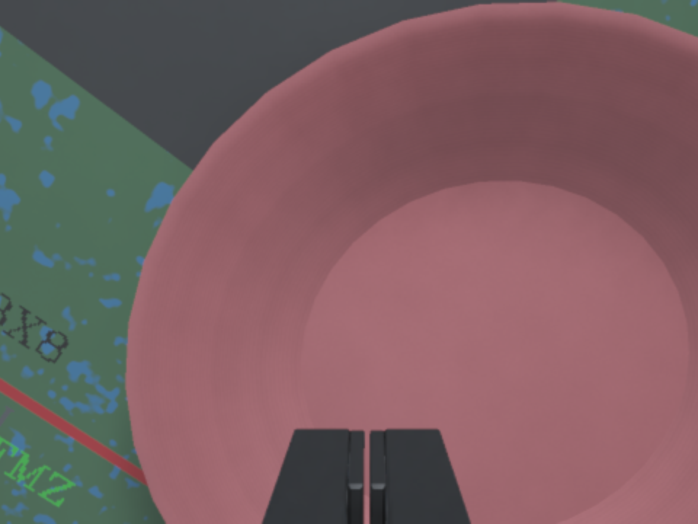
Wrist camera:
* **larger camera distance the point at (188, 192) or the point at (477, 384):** the point at (477, 384)
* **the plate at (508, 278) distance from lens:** 6.6in
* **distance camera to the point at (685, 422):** 6.9in
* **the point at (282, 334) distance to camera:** 6.8in
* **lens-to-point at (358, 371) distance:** 7.0in
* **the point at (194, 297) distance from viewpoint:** 6.2in
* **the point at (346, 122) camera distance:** 5.8in
